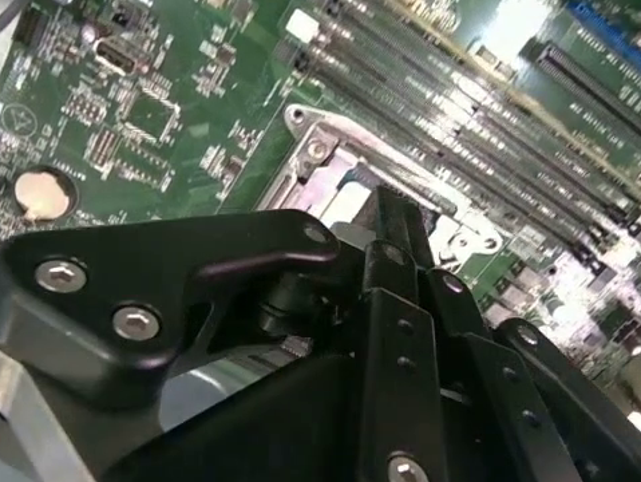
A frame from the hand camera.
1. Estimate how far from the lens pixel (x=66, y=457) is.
About 0.065 m.
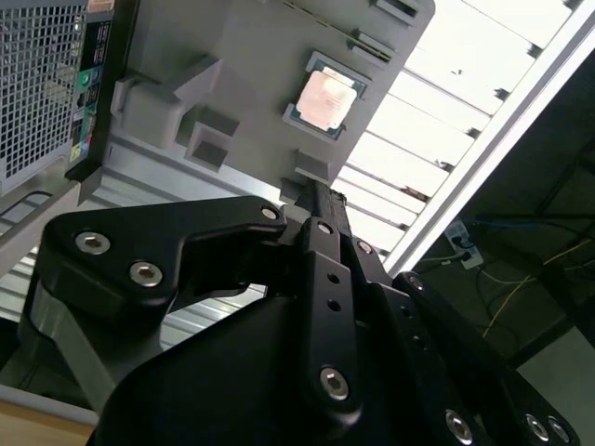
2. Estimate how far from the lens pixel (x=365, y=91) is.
About 0.314 m.
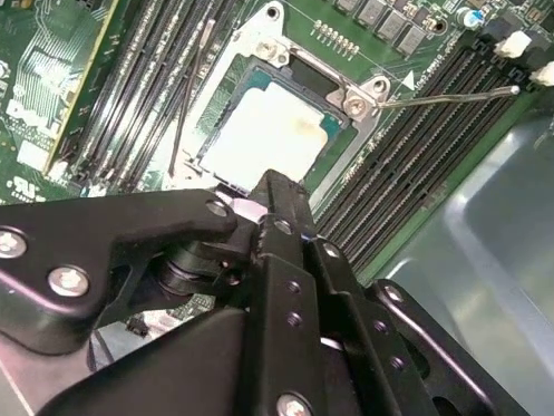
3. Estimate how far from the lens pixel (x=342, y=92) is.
About 0.201 m.
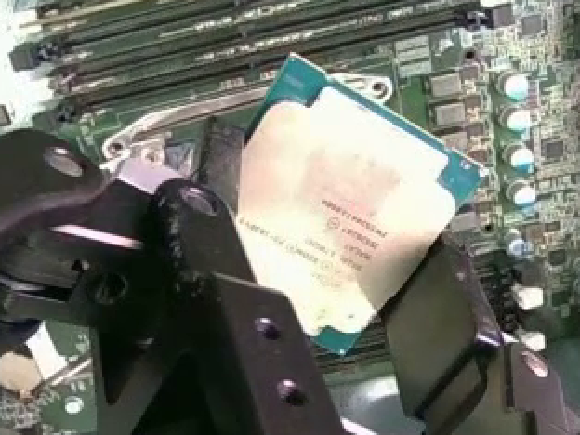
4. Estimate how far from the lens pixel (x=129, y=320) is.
About 0.108 m.
